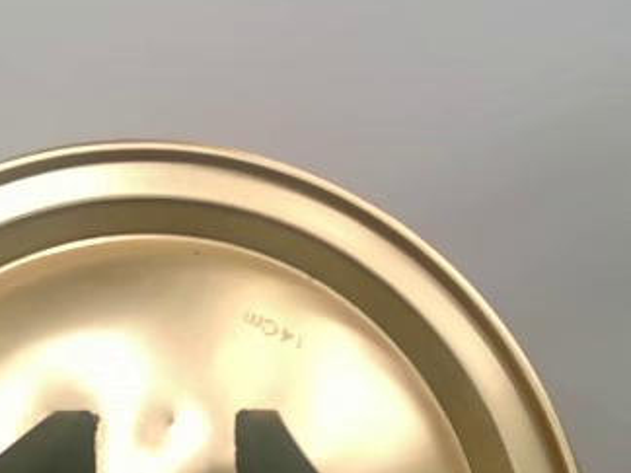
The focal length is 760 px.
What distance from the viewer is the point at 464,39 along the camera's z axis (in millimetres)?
413

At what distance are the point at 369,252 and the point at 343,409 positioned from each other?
3.2cm

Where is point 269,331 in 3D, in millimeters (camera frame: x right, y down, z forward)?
(-9, 19, 153)

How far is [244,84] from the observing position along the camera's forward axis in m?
0.40

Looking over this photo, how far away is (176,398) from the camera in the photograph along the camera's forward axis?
0.470 feet

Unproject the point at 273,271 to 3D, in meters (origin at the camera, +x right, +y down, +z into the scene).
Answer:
(-0.009, 0.007, 0.159)

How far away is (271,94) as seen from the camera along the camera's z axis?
40.0 cm

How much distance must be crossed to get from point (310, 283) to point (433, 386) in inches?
1.30

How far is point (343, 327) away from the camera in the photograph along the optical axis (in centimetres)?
15.9

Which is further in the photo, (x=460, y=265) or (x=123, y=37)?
(x=460, y=265)

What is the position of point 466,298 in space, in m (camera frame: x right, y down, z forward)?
(0.030, 0.013, 0.157)

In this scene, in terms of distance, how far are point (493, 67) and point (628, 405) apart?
24.7cm

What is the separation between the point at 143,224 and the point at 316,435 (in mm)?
55

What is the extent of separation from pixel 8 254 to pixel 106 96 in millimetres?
251

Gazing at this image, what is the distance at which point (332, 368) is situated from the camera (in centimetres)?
15.5

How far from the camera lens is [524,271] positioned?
46.5 centimetres

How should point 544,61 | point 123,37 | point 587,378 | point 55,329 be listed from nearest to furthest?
point 55,329 → point 123,37 → point 544,61 → point 587,378

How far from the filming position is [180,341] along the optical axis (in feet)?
0.49

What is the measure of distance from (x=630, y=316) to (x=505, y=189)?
0.12m

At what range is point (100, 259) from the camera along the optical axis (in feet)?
0.50

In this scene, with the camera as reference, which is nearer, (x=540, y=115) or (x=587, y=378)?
(x=540, y=115)

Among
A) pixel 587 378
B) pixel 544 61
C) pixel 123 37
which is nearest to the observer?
pixel 123 37

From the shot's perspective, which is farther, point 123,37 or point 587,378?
point 587,378
